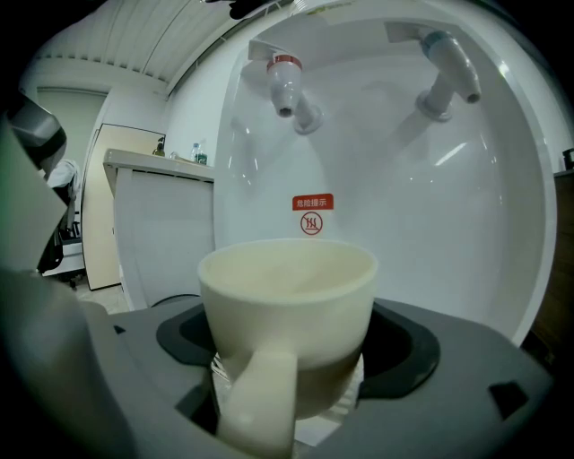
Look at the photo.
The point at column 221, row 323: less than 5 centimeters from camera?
No.

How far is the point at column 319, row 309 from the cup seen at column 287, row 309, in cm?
About 1.6 centimeters.

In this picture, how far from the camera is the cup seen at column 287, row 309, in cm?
About 5.9 centimeters.

